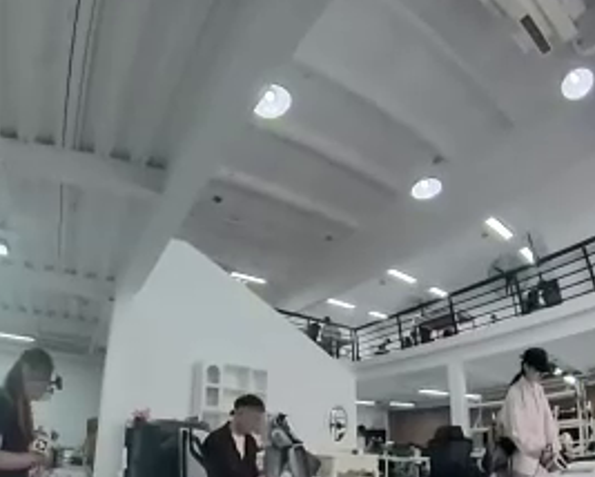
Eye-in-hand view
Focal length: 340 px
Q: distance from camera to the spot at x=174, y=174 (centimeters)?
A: 187.4 cm or so.
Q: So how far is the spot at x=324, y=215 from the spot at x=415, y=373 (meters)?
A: Somewhere around 3.945 m.
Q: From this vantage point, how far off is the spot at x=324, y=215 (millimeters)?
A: 8279 mm.
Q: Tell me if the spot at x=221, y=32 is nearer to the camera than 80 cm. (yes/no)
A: no
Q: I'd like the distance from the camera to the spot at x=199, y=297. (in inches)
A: 166.3 in or so.
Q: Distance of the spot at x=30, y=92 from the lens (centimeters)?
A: It's 144.0 cm away.
